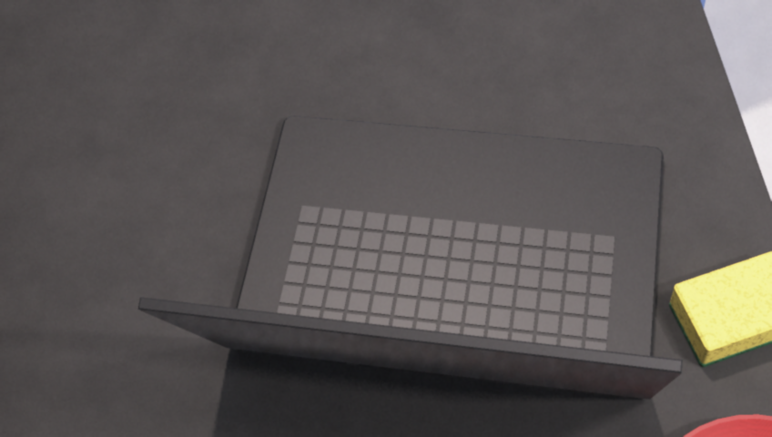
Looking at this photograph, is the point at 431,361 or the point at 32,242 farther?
the point at 32,242

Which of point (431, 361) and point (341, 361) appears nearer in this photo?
point (431, 361)

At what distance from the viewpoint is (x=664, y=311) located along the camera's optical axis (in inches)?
35.24

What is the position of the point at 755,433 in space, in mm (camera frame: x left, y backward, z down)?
(-270, -821, 157)

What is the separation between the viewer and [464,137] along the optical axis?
3.218 feet

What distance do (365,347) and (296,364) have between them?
164 mm

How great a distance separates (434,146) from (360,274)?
0.139 metres

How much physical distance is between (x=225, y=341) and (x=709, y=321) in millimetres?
366

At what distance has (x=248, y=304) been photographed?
91.9cm

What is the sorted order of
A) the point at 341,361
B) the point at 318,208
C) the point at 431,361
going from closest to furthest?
the point at 431,361 → the point at 341,361 → the point at 318,208

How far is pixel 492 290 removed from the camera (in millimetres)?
905

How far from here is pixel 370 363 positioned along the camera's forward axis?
2.855 ft

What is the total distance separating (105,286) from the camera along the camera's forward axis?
95.4cm

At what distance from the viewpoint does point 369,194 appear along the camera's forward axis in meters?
0.961

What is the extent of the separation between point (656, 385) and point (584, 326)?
0.144 m

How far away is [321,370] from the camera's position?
2.942ft

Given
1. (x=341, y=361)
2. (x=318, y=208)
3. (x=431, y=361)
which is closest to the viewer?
(x=431, y=361)

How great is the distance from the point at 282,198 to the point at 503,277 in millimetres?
203

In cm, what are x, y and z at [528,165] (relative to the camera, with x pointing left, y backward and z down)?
(-12.2, -96.1, -4.5)

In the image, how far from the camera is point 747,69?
207.8 cm

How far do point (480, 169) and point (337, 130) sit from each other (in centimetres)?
13.3

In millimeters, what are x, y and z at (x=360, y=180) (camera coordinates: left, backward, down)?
(22, -969, -33)
